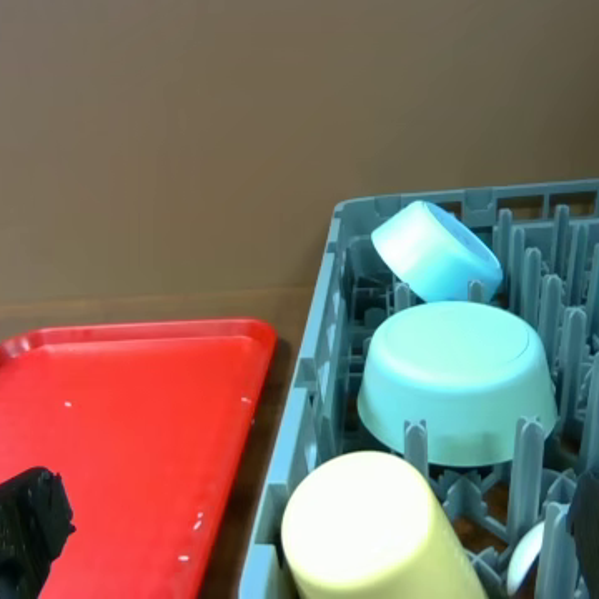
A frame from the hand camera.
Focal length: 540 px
Q1. Relative to the gripper, how far over to the left or right is the cup at (370, 524)? No need to be exact. Spell it out.
A1. right by seventeen millimetres

Q2. Find the gripper-frame vertical offset from the pointing axis to the cup at (370, 524). No need to be exact. Spell it out.
A2. down by sixty-eight millimetres

Q3. In the approach direction, what's the distance between the fingertips and the cup at (370, 524)? No need to be exact. Spell it out.
A3. fifty-six millimetres

